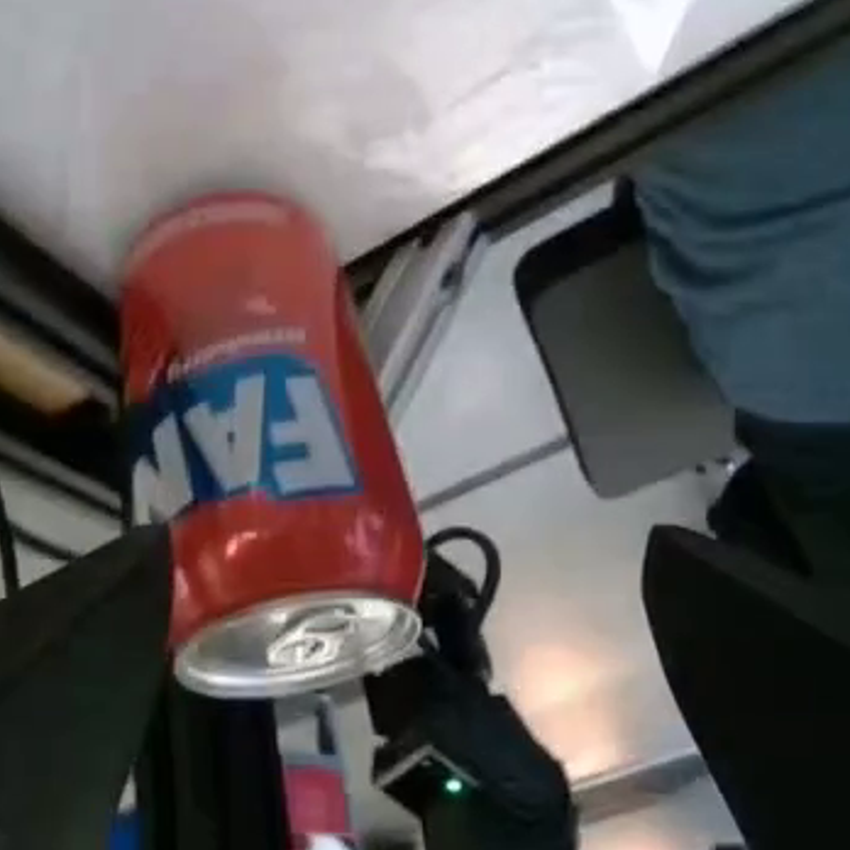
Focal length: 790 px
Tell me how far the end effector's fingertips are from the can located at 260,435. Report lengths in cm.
7.2 centimetres.
